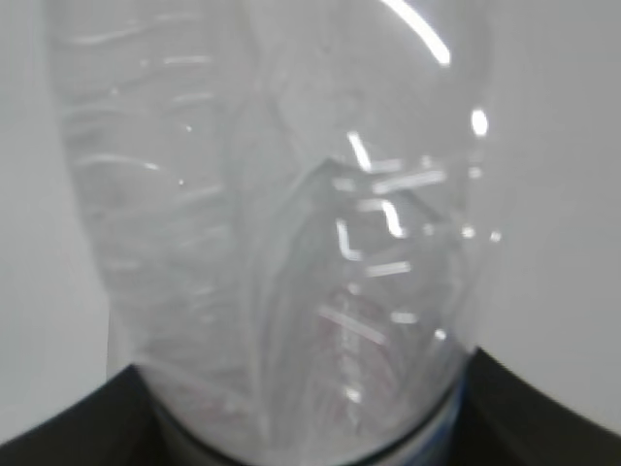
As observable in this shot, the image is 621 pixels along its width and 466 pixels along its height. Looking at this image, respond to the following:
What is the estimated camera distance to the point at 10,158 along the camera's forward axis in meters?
0.366

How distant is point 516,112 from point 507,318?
14.5 cm

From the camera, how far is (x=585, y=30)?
1.133 feet

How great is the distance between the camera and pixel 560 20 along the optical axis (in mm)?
348

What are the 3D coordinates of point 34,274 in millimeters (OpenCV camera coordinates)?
(-223, 47, 385)

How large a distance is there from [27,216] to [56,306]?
7.5cm

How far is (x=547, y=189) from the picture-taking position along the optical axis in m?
0.332

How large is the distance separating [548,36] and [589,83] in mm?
45

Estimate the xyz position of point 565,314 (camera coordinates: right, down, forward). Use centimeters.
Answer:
(16.6, 6.5, 31.6)

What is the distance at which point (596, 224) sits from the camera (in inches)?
12.61

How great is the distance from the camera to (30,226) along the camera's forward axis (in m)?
0.384

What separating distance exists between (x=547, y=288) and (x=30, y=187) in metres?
0.396

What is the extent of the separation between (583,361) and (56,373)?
377mm

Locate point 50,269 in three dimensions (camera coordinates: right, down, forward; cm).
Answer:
(-20.9, 4.3, 38.3)

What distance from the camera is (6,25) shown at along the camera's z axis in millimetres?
361

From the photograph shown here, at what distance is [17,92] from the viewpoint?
14.70 inches

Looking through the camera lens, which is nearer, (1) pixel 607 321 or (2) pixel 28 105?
(1) pixel 607 321

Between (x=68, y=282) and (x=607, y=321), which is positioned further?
(x=68, y=282)

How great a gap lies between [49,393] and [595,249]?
41.1 cm

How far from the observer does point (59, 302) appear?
378 mm
